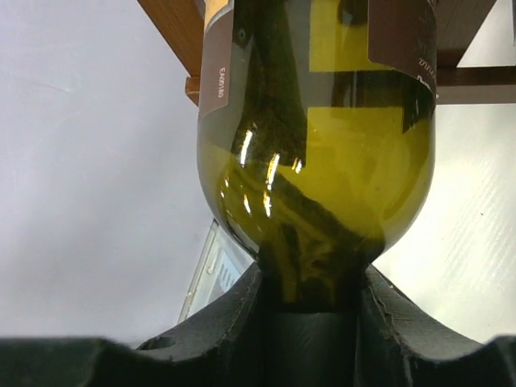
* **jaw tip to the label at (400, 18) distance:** 9 centimetres.
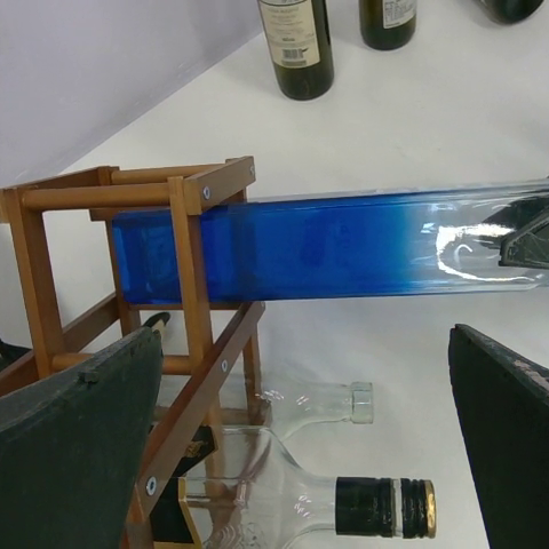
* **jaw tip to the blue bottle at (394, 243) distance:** 15 centimetres.
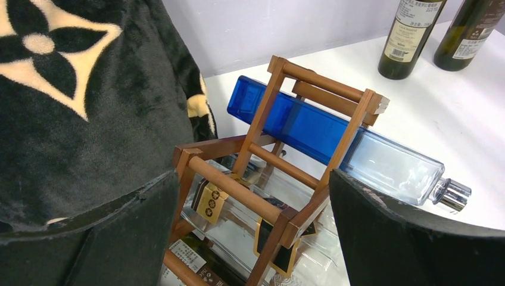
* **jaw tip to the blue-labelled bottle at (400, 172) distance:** 21 centimetres.
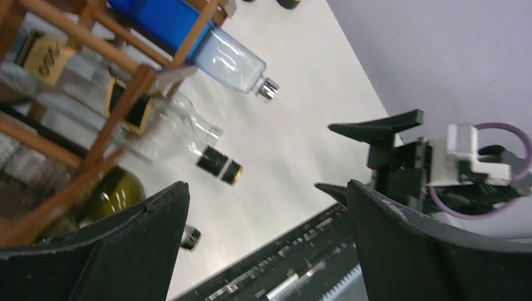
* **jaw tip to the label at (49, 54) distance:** 24 centimetres.
